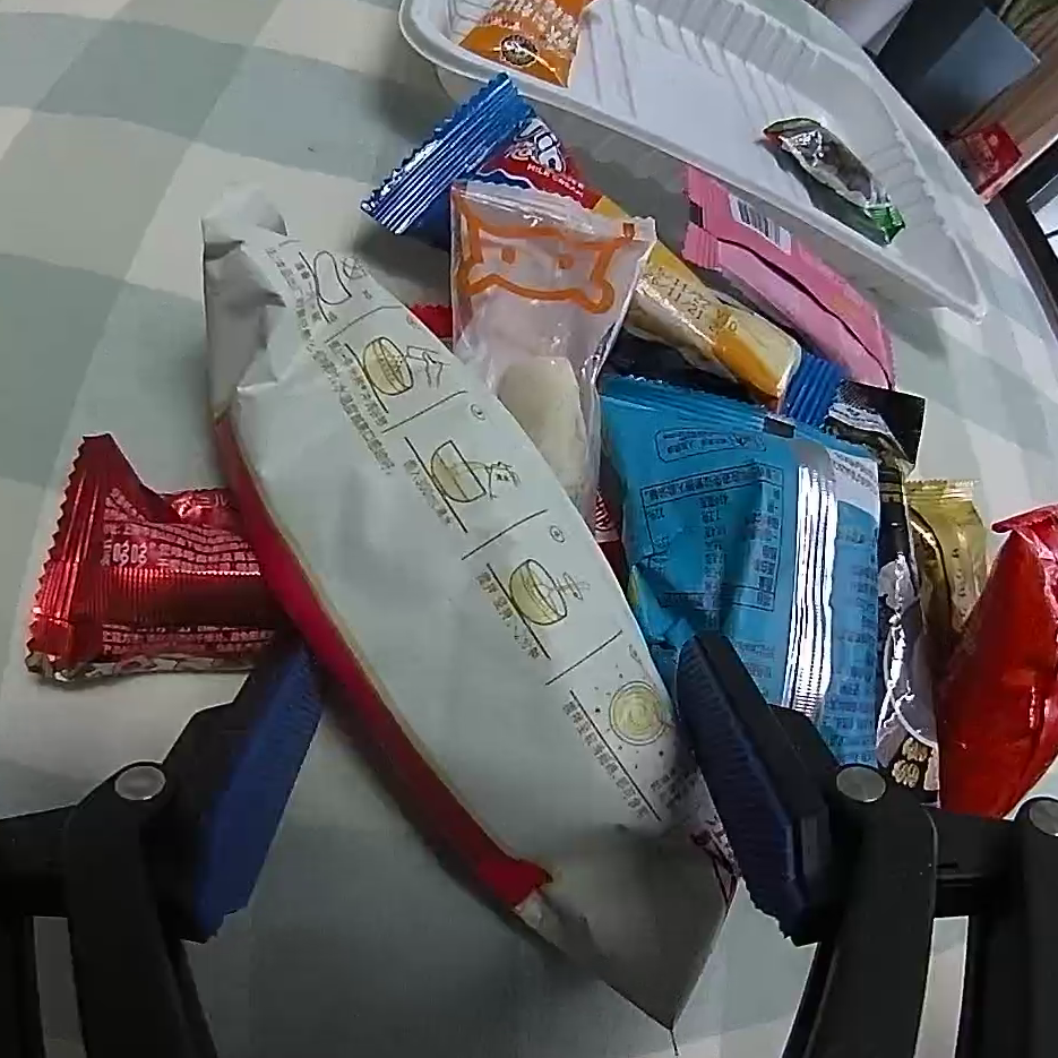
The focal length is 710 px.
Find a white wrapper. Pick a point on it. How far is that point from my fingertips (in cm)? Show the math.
Where the fingertips would meet: pixel (497, 653), depth ≈ 13.1 cm
White wrapper: pixel (428, 550), depth ≈ 11.6 cm
Forward = object depth - fingertip depth = 11.6 - 13.1 = -1.5 cm
Right of the fingertips ≈ -1.1 cm
Down from the fingertips ≈ -2.1 cm
Straight-line distance = √(forward² + right² + down²) = √((-1.5)² + (-1.1)² + (-2.1)²) = 2.8 cm
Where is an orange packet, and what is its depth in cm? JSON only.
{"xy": [529, 29], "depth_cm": 23.4}
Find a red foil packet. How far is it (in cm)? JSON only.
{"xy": [152, 581], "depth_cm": 11.7}
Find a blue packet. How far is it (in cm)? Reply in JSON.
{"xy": [748, 514], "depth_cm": 14.9}
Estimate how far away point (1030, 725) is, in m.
0.14
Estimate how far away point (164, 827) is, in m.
0.07
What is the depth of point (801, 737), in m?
0.09
